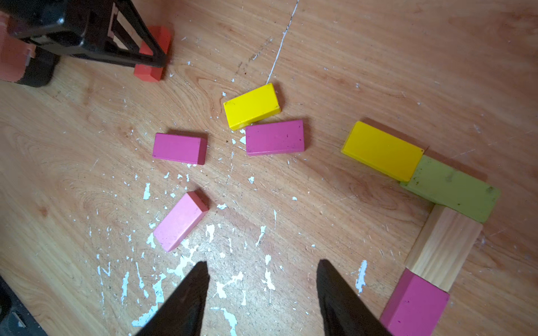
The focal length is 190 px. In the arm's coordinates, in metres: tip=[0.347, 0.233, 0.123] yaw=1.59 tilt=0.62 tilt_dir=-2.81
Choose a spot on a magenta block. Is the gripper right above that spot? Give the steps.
Magenta block: pixel (417, 301)
Where the gripper would land: (286, 229)
Error right in the picture: about 0.112 m
Error up in the picture: about -0.049 m
Picture right, in the arm's axes = (cos(yaw), sin(yaw)) = (cos(1.59), sin(1.59)) = (-0.019, 1.000)
Picture up, in the arm's axes = (-sin(yaw), cos(yaw)) = (-1.000, -0.019)
Move = error right * picture right + error up * picture up = 0.112 * (-0.019, 1.000) + (-0.049) * (-1.000, -0.019) = (0.047, 0.113) m
Target = tip + move = (0.347, 0.233) + (0.047, 0.113) = (0.394, 0.346) m
Length of the move = sqrt(0.047^2 + 0.113^2) = 0.122 m
Lined up (within 0.02 m)? 0.122 >= 0.02, so no
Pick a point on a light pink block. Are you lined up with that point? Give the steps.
Light pink block: pixel (189, 210)
Where the gripper would land: (286, 229)
Error right in the picture: about -0.107 m
Error up in the picture: about 0.016 m
Picture right, in the arm's axes = (cos(yaw), sin(yaw)) = (cos(1.59), sin(1.59)) = (-0.019, 1.000)
Picture up, in the arm's axes = (-sin(yaw), cos(yaw)) = (-1.000, -0.019)
Move = error right * picture right + error up * picture up = -0.107 * (-0.019, 1.000) + 0.016 * (-1.000, -0.019) = (-0.014, -0.107) m
Target = tip + move = (0.347, 0.233) + (-0.014, -0.107) = (0.333, 0.126) m
Length of the move = sqrt((-0.014)^2 + (-0.107)^2) = 0.108 m
Lined up (within 0.02 m)? 0.108 >= 0.02, so no
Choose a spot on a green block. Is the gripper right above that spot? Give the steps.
Green block: pixel (445, 186)
Where the gripper would land: (286, 229)
Error right in the picture: about 0.138 m
Error up in the picture: about 0.042 m
Picture right, in the arm's axes = (cos(yaw), sin(yaw)) = (cos(1.59), sin(1.59)) = (-0.019, 1.000)
Picture up, in the arm's axes = (-sin(yaw), cos(yaw)) = (-1.000, -0.019)
Move = error right * picture right + error up * picture up = 0.138 * (-0.019, 1.000) + 0.042 * (-1.000, -0.019) = (-0.045, 0.137) m
Target = tip + move = (0.347, 0.233) + (-0.045, 0.137) = (0.302, 0.370) m
Length of the move = sqrt((-0.045)^2 + 0.137^2) = 0.144 m
Lined up (within 0.02 m)? 0.144 >= 0.02, so no
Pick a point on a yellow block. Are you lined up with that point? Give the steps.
Yellow block: pixel (253, 106)
Where the gripper would land: (286, 229)
Error right in the picture: about -0.033 m
Error up in the picture: about 0.122 m
Picture right, in the arm's axes = (cos(yaw), sin(yaw)) = (cos(1.59), sin(1.59)) = (-0.019, 1.000)
Picture up, in the arm's axes = (-sin(yaw), cos(yaw)) = (-1.000, -0.019)
Move = error right * picture right + error up * picture up = -0.033 * (-0.019, 1.000) + 0.122 * (-1.000, -0.019) = (-0.121, -0.035) m
Target = tip + move = (0.347, 0.233) + (-0.121, -0.035) = (0.226, 0.198) m
Length of the move = sqrt((-0.121)^2 + (-0.035)^2) = 0.126 m
Lined up (within 0.02 m)? 0.126 >= 0.02, so no
